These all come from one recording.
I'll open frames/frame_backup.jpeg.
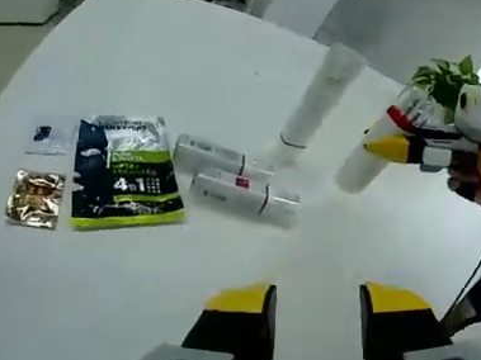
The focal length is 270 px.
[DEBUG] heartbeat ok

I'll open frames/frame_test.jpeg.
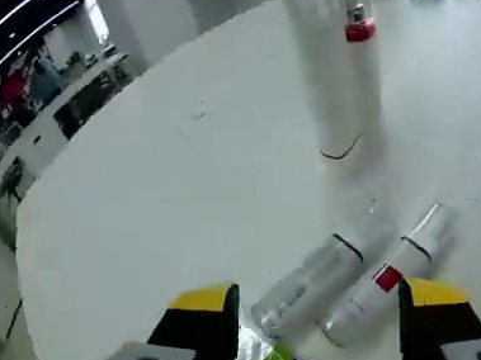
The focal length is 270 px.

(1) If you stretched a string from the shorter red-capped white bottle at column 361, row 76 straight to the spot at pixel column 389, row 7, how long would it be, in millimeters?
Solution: They're about 647 mm apart.
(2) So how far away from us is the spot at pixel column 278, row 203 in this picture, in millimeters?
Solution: Around 255 mm.
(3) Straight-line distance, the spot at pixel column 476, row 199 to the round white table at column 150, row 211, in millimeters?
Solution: I'd say 356 mm.
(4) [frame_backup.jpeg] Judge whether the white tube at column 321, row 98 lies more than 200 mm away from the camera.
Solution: Yes
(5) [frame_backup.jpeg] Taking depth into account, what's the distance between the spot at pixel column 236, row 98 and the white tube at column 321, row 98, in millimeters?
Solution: I'd say 191 mm.
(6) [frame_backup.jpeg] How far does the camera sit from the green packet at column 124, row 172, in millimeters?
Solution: That's 273 mm.
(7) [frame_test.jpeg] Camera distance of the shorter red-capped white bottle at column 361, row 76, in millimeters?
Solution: Looks like 192 mm.
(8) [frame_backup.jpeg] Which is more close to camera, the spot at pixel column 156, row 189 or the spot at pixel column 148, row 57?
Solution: The spot at pixel column 156, row 189 is closer to the camera.
